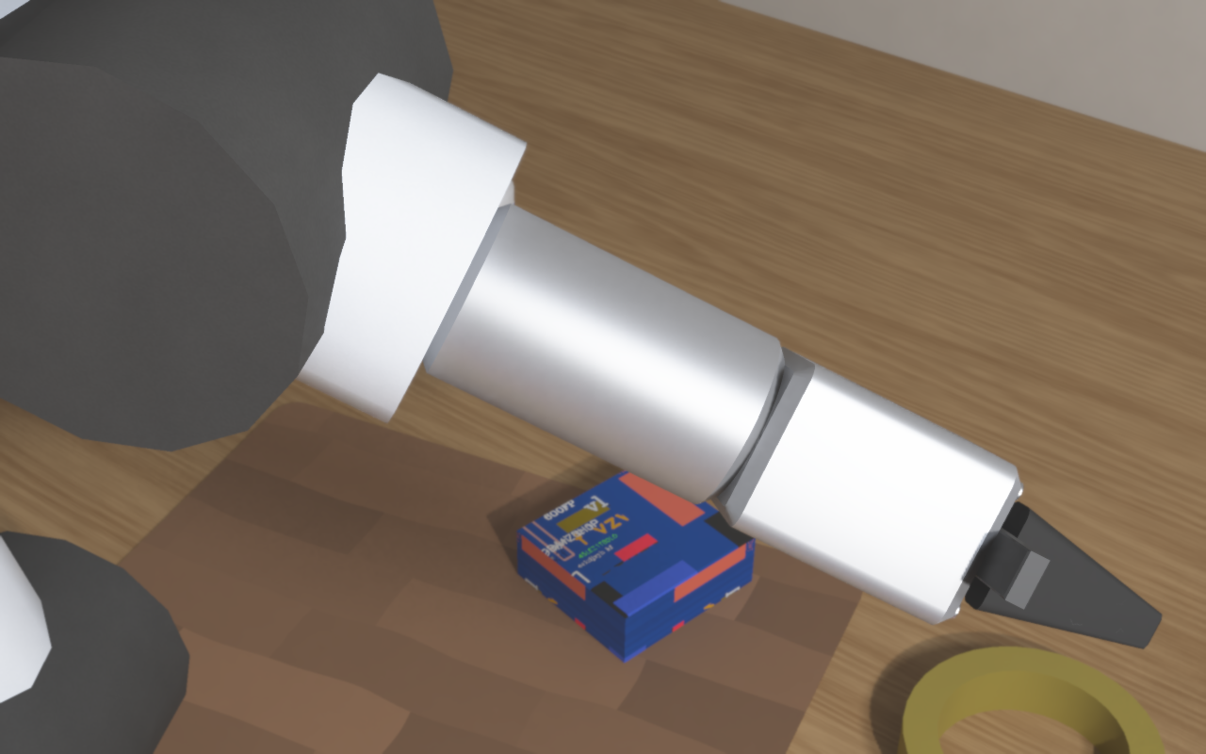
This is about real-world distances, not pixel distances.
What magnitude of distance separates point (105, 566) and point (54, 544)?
0.062 ft

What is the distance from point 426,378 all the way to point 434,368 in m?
0.514

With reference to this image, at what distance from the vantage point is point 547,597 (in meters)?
0.769

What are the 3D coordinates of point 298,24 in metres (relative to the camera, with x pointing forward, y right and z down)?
(0.367, -0.066, -0.077)

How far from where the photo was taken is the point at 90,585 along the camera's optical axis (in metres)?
0.569

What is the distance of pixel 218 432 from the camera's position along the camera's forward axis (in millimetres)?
375

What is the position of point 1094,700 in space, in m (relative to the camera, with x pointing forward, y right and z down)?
(0.697, 0.203, 0.134)

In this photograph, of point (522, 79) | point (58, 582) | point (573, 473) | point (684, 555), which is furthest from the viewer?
point (522, 79)

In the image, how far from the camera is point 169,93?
32.9 centimetres

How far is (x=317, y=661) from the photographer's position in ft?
2.423

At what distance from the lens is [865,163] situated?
3.602 feet

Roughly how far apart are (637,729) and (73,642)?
0.253m

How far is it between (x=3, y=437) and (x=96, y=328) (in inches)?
21.16

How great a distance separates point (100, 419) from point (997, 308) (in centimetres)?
67.8

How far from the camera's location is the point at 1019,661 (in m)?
0.712

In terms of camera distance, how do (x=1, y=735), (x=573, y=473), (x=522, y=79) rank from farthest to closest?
1. (x=522, y=79)
2. (x=573, y=473)
3. (x=1, y=735)

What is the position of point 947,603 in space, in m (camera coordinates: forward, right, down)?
(0.397, 0.081, 0.053)

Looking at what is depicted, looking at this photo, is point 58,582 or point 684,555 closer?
point 58,582

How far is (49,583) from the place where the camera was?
562mm

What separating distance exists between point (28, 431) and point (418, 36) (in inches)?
21.01

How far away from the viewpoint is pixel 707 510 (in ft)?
2.551

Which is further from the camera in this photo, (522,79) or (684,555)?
(522,79)
